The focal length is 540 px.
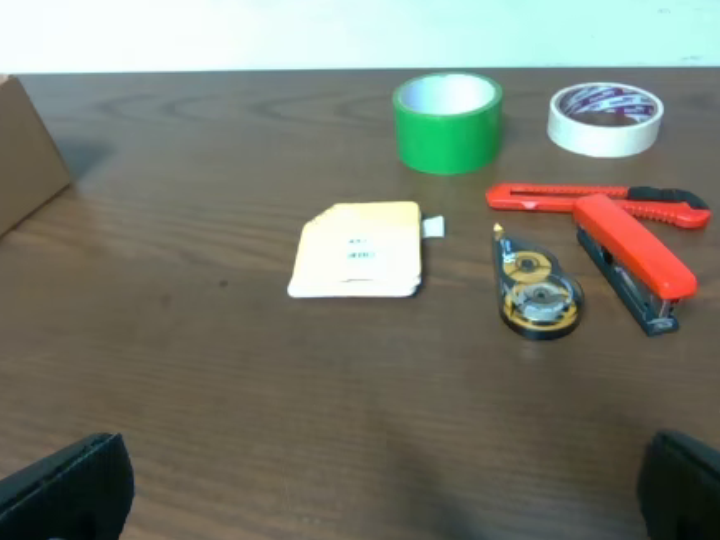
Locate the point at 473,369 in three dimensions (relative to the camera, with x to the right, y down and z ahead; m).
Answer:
(0.061, 0.053, 0.286)

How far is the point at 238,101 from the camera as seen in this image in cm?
59.2

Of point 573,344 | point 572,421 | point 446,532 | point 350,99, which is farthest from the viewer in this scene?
point 350,99

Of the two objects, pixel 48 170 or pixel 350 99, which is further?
pixel 350 99

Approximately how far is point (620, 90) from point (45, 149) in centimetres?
49.7

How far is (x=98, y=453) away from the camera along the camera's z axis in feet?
0.291

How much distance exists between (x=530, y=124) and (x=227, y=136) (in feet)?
0.949

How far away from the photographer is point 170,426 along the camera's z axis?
283 millimetres

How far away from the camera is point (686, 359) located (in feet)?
0.895

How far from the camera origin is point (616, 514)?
22.0 centimetres

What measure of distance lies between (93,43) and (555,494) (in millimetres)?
740

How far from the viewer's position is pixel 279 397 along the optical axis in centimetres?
28.9

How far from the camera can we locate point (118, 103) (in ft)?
2.070

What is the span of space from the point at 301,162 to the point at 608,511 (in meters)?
0.358

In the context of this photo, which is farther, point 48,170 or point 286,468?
point 48,170

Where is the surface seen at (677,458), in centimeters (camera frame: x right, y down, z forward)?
(5.0, 3.0, 8.1)

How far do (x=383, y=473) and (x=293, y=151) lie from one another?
0.327 metres

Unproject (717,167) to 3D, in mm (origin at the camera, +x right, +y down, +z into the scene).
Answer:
(274, -78, 397)

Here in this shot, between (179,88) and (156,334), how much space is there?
1.337 feet

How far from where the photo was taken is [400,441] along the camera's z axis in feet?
0.850

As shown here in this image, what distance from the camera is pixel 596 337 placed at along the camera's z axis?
0.956 ft

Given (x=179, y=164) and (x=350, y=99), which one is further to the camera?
(x=350, y=99)

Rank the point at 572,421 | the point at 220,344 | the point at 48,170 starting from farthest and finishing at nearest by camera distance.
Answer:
1. the point at 48,170
2. the point at 220,344
3. the point at 572,421
